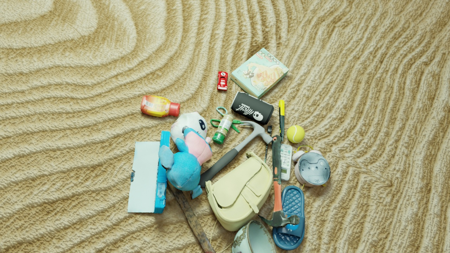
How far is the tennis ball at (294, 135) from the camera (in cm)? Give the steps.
Edge pixels: (295, 124), (295, 143)
True span parallel to the image plane ≈ 6.7 cm
Span in pixels = 143 − 124 = 19 px
Focal length ≈ 320 px
Depth = focal length × true span / span in pixels = 320 × 6.7 / 19 = 112.8 cm
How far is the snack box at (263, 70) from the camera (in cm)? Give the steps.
Edge pixels: (242, 88), (276, 58)
True span parallel to the image plane ≈ 18.0 cm
Span in pixels = √((276 − 242)² + (88 − 58)²) = 45 px
Depth = focal length × true span / span in pixels = 320 × 18.0 / 45 = 128.0 cm
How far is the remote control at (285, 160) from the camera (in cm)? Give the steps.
Edge pixels: (286, 144), (286, 180)
True span parallel to the image plane ≈ 12.9 cm
Span in pixels = 180 − 144 = 36 px
Depth = focal length × true span / span in pixels = 320 × 12.9 / 36 = 114.7 cm
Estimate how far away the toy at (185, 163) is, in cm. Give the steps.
Edge pixels: (192, 128), (192, 198)
True span parallel to the image plane ≈ 21.5 cm
Span in pixels = 198 − 128 = 70 px
Depth = focal length × true span / span in pixels = 320 × 21.5 / 70 = 98.3 cm
